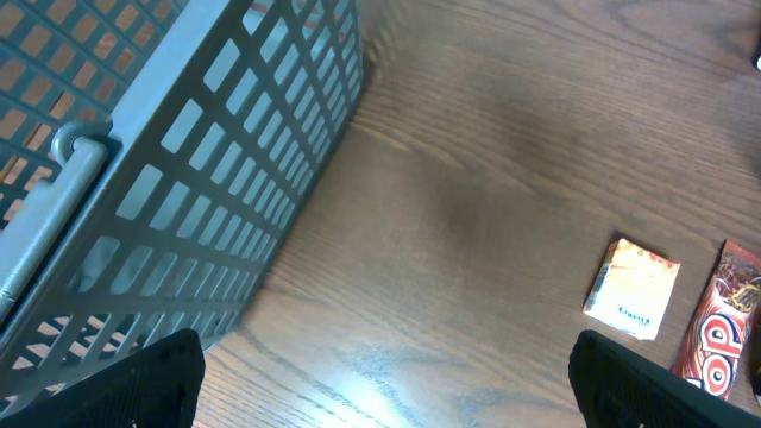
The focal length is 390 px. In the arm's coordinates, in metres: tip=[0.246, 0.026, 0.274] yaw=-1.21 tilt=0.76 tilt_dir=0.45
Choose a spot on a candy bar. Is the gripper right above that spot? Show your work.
Candy bar: at (719, 326)
Spot straight below the gripper: (405, 338)
Offset right in the picture ≈ 0.266 m
Offset up in the picture ≈ 0.011 m
Picture right, in the arm's axes = (cos(yaw), sin(yaw)) = (cos(-1.21), sin(-1.21)) = (0.353, -0.936)
Picture up, in the arm's axes = (-sin(yaw), cos(yaw)) = (0.936, 0.353)
Move = offset right × picture right + offset up × picture up = 0.266 × (0.353, -0.936) + 0.011 × (0.936, 0.353) = (0.104, -0.245) m
Target = tip + move = (0.246, 0.026) + (0.104, -0.245) = (0.350, -0.219) m
Length of the move = √(0.104² + (-0.245)²) = 0.266 m
Lined up (within 0.02 m)? 0.266 ≥ 0.02, so no
